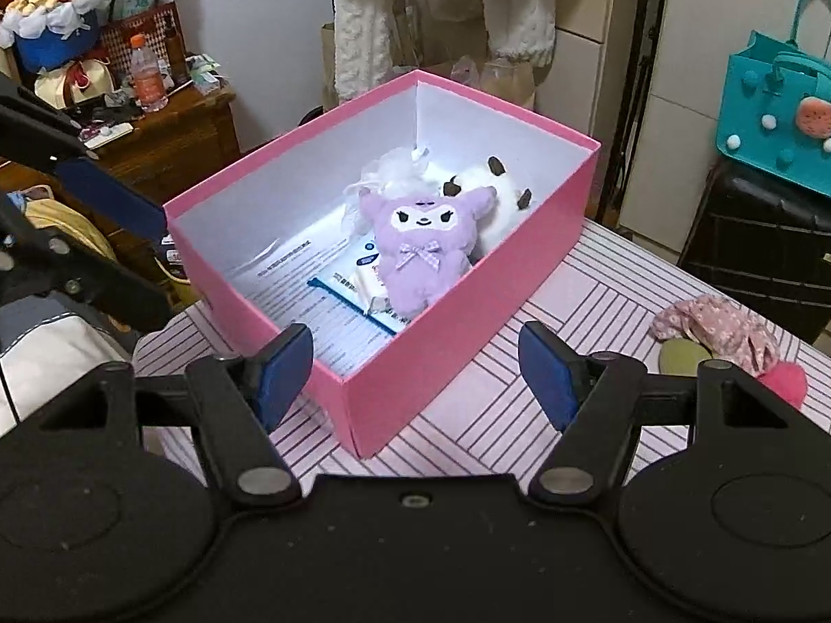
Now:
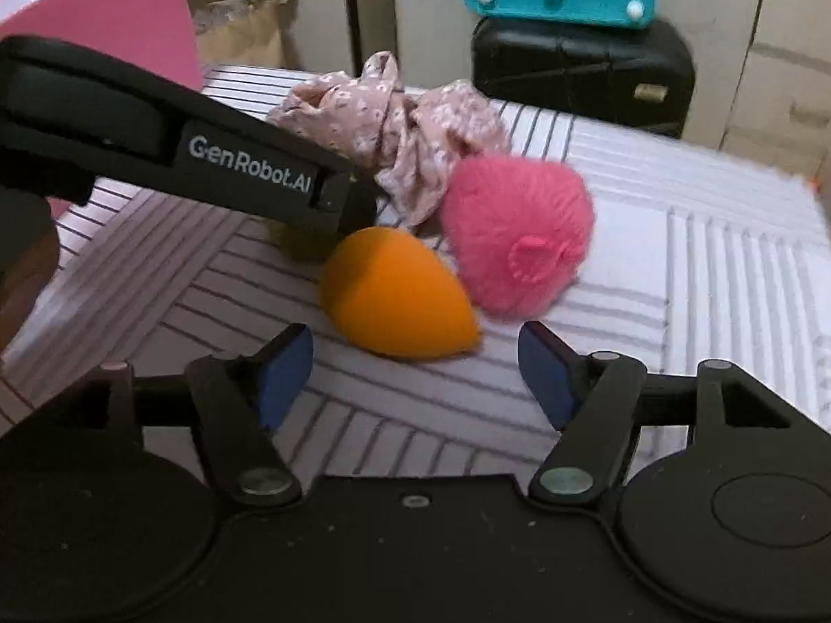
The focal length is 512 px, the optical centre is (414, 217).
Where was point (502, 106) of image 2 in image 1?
[764, 323]
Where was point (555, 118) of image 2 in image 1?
[790, 341]
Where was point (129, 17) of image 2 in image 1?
[566, 206]
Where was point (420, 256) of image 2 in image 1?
hidden
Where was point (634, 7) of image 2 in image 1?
out of view
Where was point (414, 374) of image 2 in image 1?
hidden
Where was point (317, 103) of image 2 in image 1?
[699, 337]
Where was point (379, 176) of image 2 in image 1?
hidden
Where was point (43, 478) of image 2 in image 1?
on the gripper
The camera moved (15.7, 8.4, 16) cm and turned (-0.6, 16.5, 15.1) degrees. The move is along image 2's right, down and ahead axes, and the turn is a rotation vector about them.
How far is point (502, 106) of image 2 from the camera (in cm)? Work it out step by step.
Match in image 1: (764, 323)
Lens distortion: too large to triangulate
Depth ≈ 28.5 cm
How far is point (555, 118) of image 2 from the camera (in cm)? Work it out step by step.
Match in image 1: (790, 341)
Lens distortion: too large to triangulate
Depth ≈ 27.5 cm
